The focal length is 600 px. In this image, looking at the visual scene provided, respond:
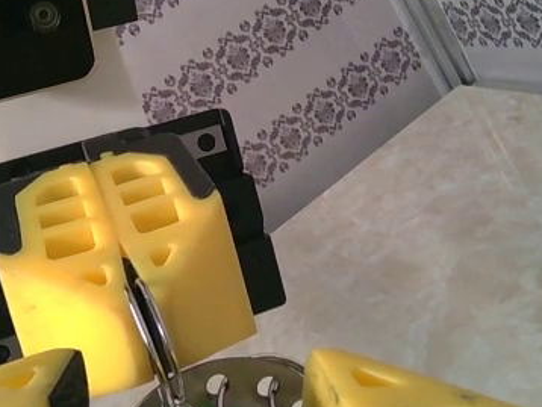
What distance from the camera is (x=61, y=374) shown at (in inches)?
3.16

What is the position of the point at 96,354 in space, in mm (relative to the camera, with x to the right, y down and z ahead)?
(-33, 28, 110)

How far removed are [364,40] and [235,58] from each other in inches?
7.29

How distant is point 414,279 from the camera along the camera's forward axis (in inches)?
22.78

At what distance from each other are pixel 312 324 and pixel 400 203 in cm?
17.9

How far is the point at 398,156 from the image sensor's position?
0.769 meters

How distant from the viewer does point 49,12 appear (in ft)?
0.503

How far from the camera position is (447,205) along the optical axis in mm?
639

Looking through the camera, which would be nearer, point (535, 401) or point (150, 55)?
point (535, 401)

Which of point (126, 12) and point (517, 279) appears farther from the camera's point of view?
point (517, 279)

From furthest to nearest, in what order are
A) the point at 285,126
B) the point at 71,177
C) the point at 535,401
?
the point at 285,126 → the point at 535,401 → the point at 71,177

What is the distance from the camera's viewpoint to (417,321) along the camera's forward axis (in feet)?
1.757

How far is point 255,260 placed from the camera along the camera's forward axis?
19.2 cm

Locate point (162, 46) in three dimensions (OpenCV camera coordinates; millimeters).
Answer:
(-135, -197, 723)

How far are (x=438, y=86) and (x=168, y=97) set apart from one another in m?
0.394

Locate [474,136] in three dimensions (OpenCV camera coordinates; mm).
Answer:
(231, -78, 713)

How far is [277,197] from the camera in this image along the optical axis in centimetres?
83.5

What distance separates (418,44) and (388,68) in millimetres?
54

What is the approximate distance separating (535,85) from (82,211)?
2.413 ft

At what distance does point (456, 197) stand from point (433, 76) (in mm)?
291

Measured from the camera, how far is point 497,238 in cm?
56.2

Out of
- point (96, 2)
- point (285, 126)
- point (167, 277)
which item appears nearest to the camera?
point (167, 277)

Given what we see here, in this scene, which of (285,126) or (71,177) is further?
(285,126)
